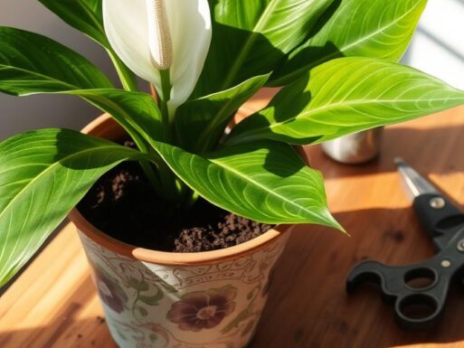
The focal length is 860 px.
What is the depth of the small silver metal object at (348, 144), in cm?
93.5
